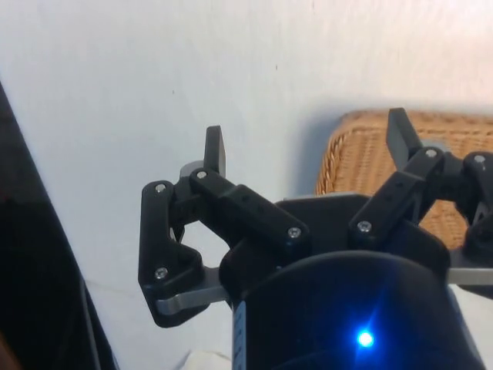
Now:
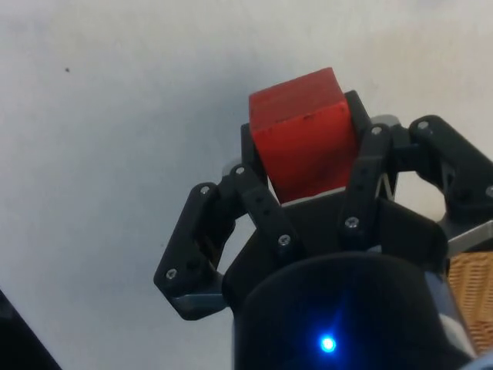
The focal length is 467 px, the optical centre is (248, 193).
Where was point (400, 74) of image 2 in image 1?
out of view
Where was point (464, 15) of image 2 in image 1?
out of view
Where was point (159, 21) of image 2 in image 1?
out of view
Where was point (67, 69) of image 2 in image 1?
out of view
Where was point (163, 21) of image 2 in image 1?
out of view
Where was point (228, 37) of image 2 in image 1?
out of view
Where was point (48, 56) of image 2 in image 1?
out of view
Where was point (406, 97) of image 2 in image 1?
out of view
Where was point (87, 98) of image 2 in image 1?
out of view
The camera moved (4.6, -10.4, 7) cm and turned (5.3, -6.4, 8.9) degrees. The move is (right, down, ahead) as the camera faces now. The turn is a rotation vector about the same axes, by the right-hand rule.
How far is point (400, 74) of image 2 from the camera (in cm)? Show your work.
Match in image 1: out of view, so can't triangulate
Depth by eye ≈ 35.9 cm
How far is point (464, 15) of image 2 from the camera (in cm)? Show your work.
Match in image 1: out of view, so can't triangulate
Depth by eye ≈ 33.5 cm
